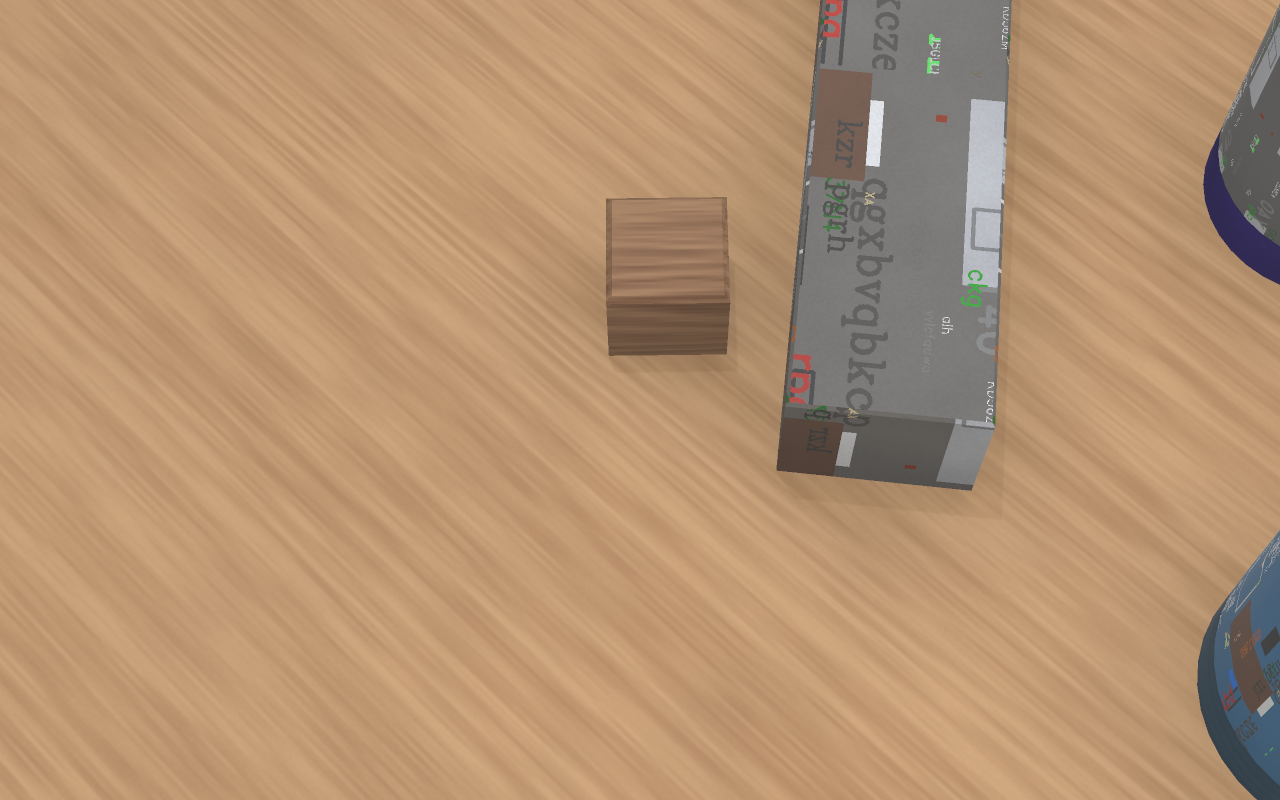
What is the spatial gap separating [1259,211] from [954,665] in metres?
0.14

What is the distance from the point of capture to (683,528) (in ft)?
1.48

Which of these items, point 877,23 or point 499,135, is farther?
point 499,135

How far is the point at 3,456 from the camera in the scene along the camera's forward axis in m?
0.46

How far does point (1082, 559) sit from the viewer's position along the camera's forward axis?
1.463 feet

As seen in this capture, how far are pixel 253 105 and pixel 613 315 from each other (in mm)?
126

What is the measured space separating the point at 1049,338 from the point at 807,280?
0.07 meters

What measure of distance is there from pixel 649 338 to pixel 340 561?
0.09 metres

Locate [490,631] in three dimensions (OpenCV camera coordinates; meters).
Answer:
(-0.035, 0.054, 0.439)

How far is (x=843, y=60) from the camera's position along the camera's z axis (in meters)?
0.46

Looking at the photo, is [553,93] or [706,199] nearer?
[706,199]

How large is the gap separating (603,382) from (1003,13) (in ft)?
0.44

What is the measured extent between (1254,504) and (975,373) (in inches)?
3.22

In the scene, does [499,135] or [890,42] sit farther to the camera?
[499,135]

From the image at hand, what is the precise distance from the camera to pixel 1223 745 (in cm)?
42.1

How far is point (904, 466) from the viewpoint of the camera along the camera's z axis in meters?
0.45

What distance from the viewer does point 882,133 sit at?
1.491 feet

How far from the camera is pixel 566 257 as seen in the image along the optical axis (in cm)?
48.3

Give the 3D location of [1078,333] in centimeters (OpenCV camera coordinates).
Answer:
(11.0, -1.7, 47.2)

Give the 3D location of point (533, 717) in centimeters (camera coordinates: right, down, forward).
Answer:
(-2.4, 7.2, 43.0)

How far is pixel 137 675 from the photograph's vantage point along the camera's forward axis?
435mm
